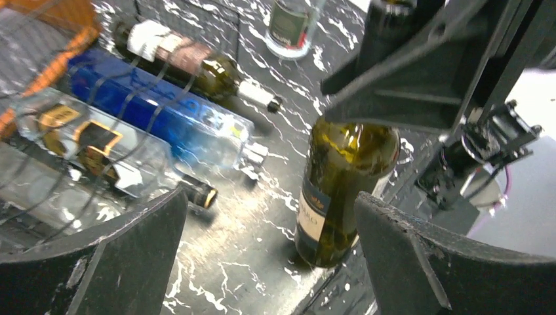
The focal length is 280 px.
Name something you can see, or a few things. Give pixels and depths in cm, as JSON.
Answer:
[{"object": "label", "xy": [315, 212], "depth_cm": 26.8}, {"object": "wine bottle", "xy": [344, 165], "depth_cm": 21.3}]

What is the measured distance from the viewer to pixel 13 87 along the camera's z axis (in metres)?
0.447

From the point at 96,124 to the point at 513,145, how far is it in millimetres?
571

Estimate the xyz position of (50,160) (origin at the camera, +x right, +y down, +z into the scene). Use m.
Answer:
(-0.319, 0.000, 0.403)

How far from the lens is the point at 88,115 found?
0.365 m

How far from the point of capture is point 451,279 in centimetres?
6.7

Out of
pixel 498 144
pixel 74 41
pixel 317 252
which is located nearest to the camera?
pixel 317 252

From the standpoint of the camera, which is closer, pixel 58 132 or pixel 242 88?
pixel 58 132

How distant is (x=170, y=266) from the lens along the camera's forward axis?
0.130 metres

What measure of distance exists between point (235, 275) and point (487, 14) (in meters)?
0.365

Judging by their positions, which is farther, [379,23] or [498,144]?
[498,144]

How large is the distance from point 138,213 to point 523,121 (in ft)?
1.646

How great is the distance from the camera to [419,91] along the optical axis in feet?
0.555

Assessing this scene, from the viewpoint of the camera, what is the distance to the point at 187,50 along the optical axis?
0.435 meters

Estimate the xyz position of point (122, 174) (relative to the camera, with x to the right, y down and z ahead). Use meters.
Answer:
(-0.183, 0.017, 0.345)

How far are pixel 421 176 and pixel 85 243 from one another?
525 mm

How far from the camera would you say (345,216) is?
257 mm

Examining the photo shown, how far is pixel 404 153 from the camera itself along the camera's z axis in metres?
0.522
